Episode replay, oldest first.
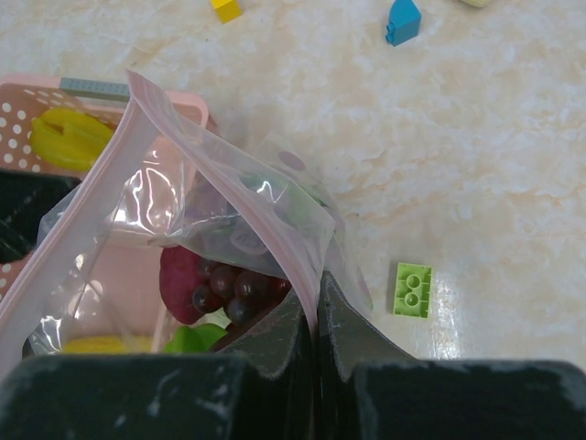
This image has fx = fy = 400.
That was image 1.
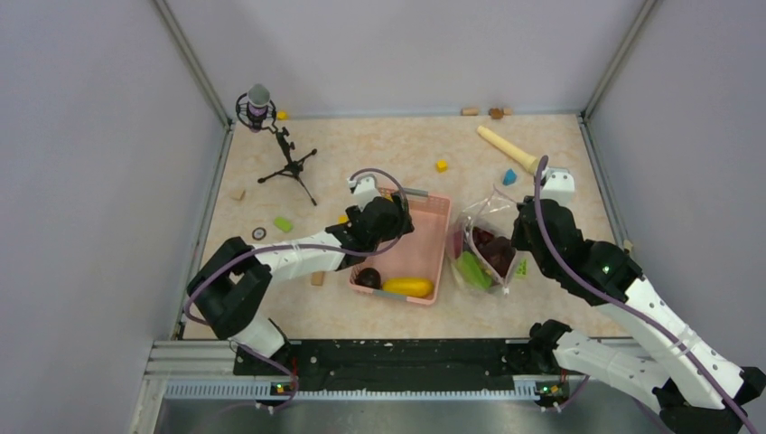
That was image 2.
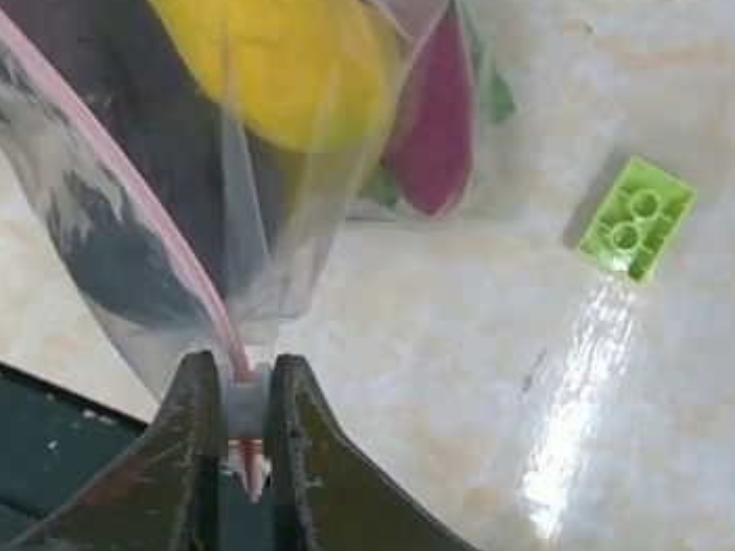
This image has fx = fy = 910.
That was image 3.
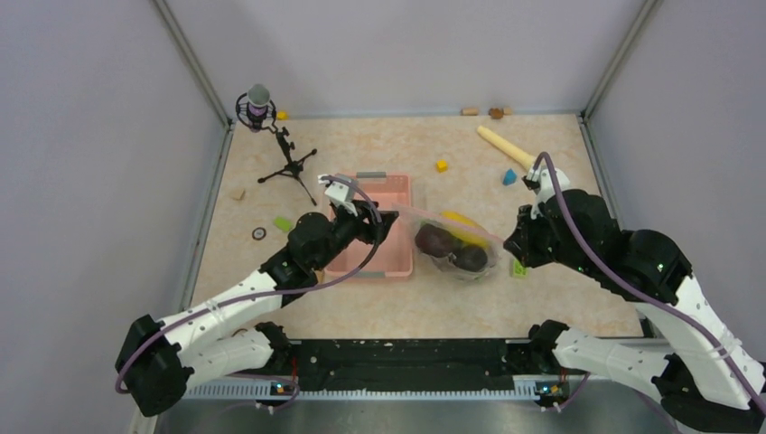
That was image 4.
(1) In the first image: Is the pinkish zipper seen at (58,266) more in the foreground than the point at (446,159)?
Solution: Yes.
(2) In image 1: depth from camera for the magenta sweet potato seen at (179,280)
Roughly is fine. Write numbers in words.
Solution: Twenty-eight centimetres.
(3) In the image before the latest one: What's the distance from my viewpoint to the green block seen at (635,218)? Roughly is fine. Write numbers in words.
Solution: Forty centimetres.
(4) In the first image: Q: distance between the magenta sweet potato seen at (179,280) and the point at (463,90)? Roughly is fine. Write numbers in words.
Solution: Thirty-three centimetres.
